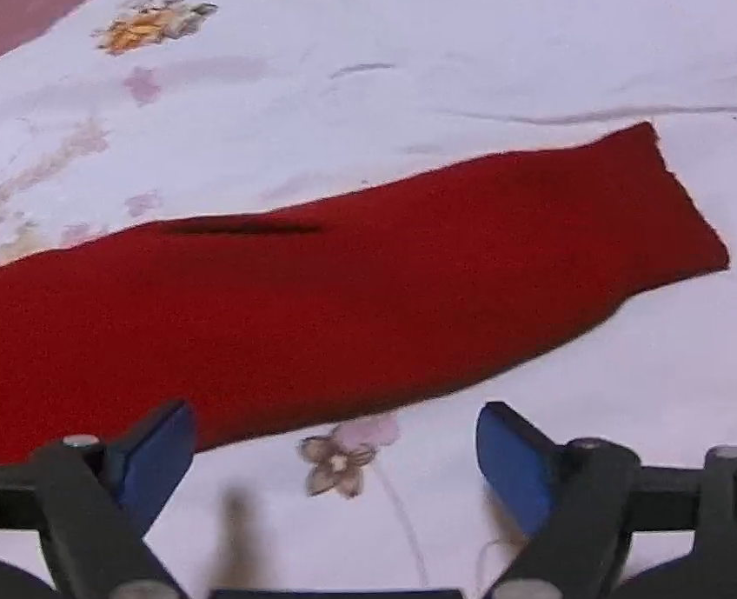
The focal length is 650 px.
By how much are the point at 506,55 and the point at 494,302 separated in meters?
0.146

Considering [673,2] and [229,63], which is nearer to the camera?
[673,2]

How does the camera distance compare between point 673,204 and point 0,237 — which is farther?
point 0,237

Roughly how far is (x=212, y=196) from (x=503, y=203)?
131 millimetres

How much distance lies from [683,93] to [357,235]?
5.75 inches

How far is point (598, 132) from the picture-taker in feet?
0.768

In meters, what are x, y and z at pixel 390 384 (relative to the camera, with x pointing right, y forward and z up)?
(0.006, 0.181, -0.024)

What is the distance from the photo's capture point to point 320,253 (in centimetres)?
21.2

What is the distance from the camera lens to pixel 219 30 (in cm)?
37.5

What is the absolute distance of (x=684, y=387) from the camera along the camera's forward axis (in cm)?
15.9

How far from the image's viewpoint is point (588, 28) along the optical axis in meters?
0.273

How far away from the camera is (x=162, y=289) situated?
21.6 cm

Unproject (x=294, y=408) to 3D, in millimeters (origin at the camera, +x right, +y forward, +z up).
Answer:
(-21, 182, -31)

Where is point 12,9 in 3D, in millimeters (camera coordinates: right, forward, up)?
(-827, 1226, 667)

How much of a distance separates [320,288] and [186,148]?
14.4cm

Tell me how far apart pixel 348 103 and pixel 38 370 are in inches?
7.18

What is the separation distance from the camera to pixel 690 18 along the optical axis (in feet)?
0.837

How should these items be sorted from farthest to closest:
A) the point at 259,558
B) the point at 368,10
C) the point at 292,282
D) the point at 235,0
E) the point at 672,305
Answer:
the point at 235,0, the point at 368,10, the point at 292,282, the point at 672,305, the point at 259,558

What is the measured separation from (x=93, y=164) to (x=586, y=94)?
0.242m

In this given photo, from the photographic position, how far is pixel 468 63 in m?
0.283

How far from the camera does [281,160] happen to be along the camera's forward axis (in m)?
0.280

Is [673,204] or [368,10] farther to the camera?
[368,10]

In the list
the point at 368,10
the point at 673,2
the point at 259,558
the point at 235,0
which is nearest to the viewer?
the point at 259,558
